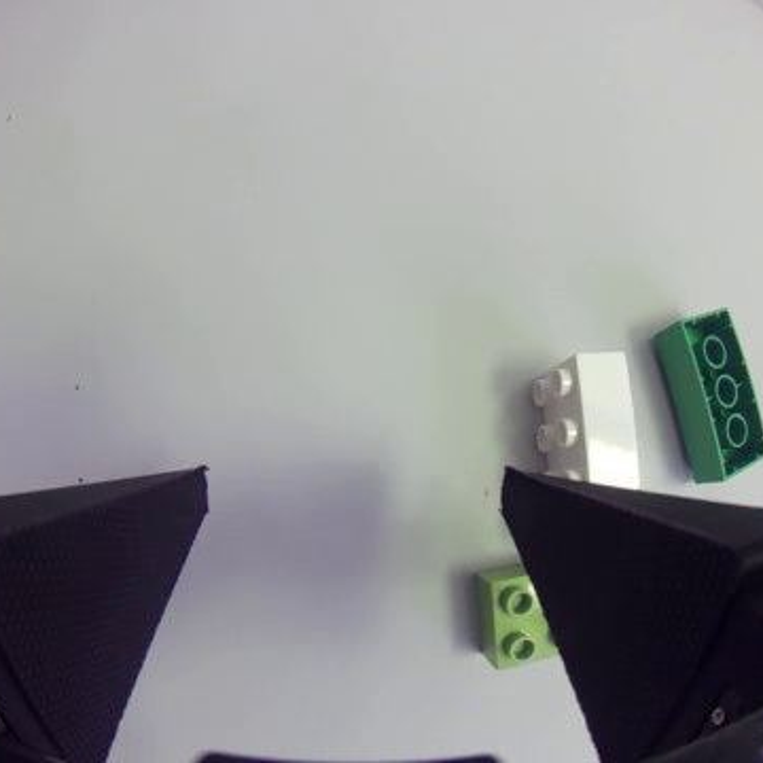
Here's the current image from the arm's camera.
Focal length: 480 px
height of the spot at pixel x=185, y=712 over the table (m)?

0.000 meters.

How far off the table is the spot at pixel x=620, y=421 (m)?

0.030 meters.

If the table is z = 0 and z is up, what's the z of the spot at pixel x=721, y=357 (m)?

0.020 meters.

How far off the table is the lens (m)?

0.162 meters.

